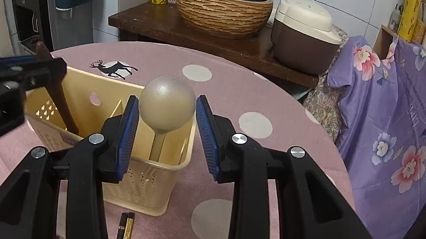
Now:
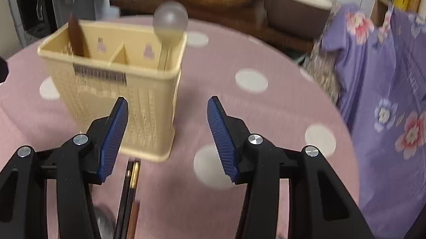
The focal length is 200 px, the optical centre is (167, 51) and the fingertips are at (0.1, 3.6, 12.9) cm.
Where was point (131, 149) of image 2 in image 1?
[126, 203]
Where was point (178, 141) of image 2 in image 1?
[176, 196]
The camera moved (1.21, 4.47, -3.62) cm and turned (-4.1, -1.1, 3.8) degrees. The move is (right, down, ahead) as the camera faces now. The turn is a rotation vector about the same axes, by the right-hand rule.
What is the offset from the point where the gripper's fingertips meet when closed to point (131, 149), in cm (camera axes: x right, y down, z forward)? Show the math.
Same point in image 1: (126, 203)
Lens distortion: too large to triangulate
Depth ≈ 23.5 cm
Right of the camera ≈ -4.7 cm
Down from the camera ≈ 12.8 cm
From the fingertips = (right, down, depth) - fingertips = (-4.7, 12.8, 23.5) - (0.1, 3.6, 12.9) = (-4.8, 9.2, 10.6) cm
Would the fingertips close on that exact spot? no
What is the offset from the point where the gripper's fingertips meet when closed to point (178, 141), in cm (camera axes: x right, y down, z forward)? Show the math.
Same point in image 1: (176, 196)
Lens distortion: too large to triangulate
Depth ≈ 26.1 cm
Right of the camera ≈ 1.6 cm
Down from the camera ≈ 12.8 cm
From the fingertips = (right, down, depth) - fingertips = (1.6, 12.8, 26.1) - (0.1, 3.6, 12.9) = (1.5, 9.2, 13.2) cm
Would the fingertips close on that exact spot? no
